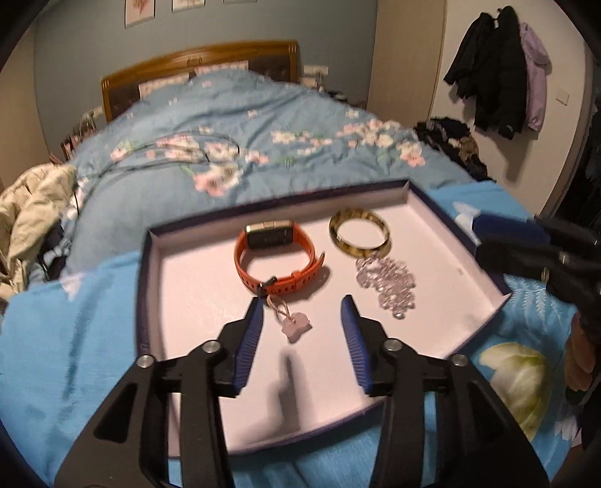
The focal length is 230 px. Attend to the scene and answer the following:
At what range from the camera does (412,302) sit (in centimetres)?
17.5

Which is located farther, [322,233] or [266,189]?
[266,189]

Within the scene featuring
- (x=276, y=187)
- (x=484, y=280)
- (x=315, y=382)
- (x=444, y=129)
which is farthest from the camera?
(x=444, y=129)

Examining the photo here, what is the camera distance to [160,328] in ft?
0.477

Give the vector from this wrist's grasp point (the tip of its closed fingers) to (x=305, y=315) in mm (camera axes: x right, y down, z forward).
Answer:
(3, 16, 26)

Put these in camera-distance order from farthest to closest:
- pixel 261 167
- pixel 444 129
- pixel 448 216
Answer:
pixel 444 129 → pixel 261 167 → pixel 448 216

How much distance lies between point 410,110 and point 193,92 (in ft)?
5.841

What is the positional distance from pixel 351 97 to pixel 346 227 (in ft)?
8.192

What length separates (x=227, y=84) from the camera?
3.967 ft

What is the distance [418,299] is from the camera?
177 millimetres

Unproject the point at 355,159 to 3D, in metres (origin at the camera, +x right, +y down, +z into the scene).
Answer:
(0.148, -0.231, 0.599)

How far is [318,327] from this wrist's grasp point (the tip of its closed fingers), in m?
0.040

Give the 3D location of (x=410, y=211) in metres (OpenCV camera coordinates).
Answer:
(0.133, -0.038, 0.261)

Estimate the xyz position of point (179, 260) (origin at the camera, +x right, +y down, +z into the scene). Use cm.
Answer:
(-11.2, 1.6, 19.1)

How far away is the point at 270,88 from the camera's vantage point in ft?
3.864

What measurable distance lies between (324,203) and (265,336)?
14.2 centimetres

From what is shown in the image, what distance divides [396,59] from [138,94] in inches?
92.02

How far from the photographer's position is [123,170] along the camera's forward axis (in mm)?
383

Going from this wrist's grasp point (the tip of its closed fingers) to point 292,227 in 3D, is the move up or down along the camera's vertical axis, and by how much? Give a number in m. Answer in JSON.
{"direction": "up", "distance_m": 0.048}

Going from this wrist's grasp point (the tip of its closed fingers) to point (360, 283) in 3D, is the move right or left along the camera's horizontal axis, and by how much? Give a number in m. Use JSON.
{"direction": "right", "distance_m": 0.049}

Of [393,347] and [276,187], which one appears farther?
[276,187]

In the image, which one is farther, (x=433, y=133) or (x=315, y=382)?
(x=433, y=133)

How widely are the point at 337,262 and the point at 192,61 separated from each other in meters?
2.104

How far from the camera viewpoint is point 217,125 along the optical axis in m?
0.751

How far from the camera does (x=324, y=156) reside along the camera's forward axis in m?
0.604

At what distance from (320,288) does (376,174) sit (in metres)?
0.470

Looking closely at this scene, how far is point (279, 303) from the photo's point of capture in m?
0.170
